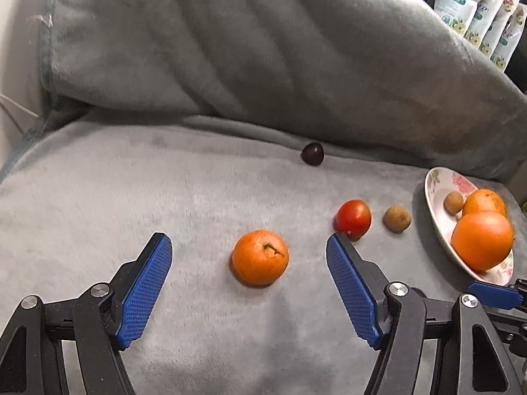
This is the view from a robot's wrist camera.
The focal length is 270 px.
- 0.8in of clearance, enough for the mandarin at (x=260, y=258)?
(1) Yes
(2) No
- 2
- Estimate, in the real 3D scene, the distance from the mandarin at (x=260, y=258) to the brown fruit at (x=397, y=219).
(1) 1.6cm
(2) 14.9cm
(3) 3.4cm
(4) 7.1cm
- 2
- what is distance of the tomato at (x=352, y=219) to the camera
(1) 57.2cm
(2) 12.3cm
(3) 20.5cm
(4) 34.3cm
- 3
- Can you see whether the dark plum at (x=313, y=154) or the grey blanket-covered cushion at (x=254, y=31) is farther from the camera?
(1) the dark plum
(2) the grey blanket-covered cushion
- 1
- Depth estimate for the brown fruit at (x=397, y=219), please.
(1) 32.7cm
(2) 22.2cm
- 2
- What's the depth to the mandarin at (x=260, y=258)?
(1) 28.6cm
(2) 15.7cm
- 2
